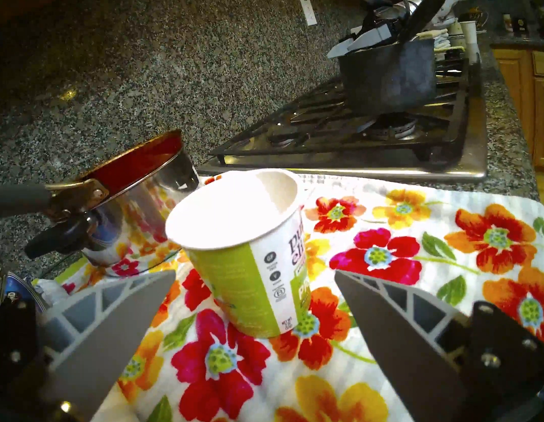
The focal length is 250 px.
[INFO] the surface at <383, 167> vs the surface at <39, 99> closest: The surface at <383, 167>
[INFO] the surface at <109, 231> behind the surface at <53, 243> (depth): 5.8 centimetres
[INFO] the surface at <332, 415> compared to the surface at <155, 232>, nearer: The surface at <332, 415>
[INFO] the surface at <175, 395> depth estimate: 14.7 centimetres
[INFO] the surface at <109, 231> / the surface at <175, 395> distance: 17.7 centimetres
